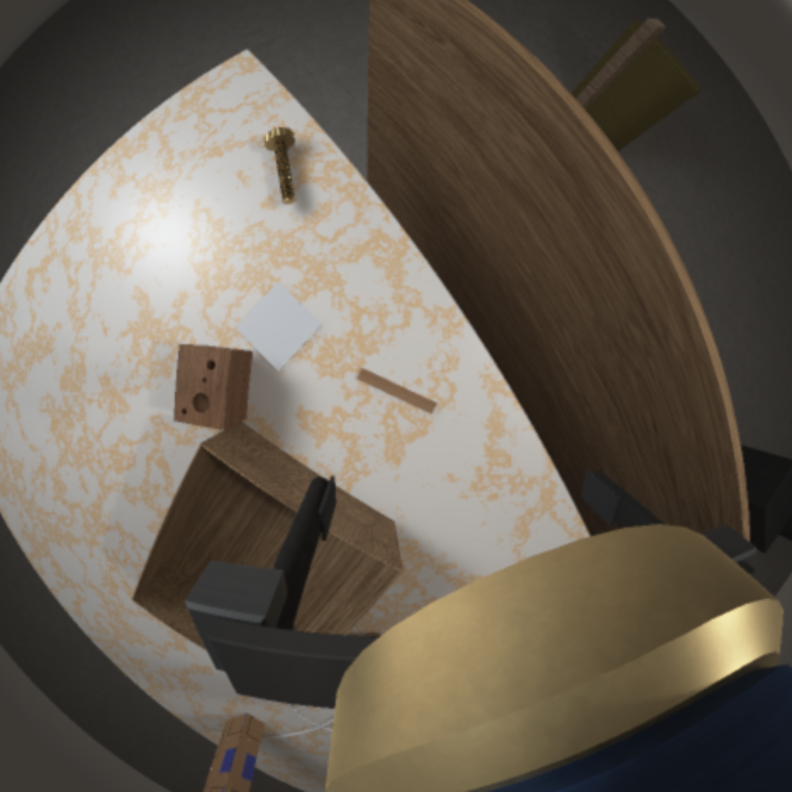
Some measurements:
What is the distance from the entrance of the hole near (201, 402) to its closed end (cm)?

~1.0cm

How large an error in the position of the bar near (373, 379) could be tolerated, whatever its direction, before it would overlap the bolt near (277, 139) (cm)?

~21.1cm

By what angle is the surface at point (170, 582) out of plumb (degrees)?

~0 degrees

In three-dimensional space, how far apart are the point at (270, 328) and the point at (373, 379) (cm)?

~13.3cm

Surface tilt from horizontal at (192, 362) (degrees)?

~0 degrees

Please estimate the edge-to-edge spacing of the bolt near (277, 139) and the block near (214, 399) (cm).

~17.5cm

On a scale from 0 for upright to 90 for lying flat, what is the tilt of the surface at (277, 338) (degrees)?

~90 degrees

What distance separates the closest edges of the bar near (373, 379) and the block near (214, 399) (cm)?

~12.5cm

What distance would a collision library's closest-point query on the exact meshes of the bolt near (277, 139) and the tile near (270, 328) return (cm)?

~9.3cm

